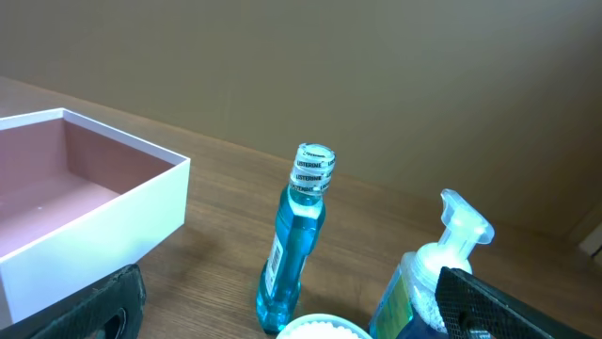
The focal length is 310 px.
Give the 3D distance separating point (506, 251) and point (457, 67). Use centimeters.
33.1 cm
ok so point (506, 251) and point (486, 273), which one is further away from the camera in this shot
point (506, 251)
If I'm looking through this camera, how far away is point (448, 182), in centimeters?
61.7 cm
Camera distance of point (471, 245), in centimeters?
21.8 cm
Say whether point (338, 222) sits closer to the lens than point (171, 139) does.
yes
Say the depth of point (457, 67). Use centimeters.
52.7 cm
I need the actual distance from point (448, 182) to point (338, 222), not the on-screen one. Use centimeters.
28.5 cm
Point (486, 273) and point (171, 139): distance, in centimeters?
58.6 cm
